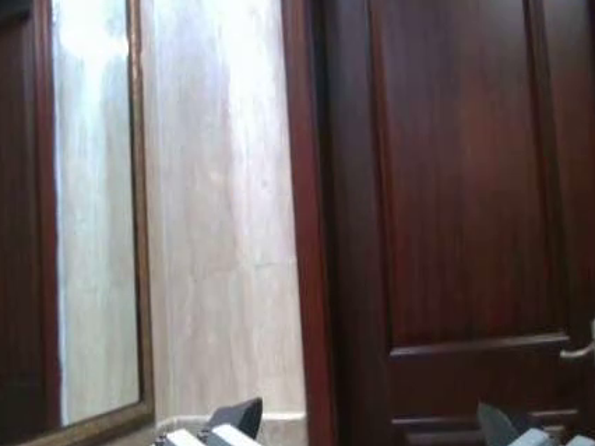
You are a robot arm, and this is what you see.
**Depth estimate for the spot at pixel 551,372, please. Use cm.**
about 100.4cm

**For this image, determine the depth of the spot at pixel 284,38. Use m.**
about 1.183m

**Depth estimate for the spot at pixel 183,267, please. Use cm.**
about 123.7cm

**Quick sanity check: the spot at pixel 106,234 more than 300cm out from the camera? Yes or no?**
no

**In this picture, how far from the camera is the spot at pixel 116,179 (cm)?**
about 132.1cm

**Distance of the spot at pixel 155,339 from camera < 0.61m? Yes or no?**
no

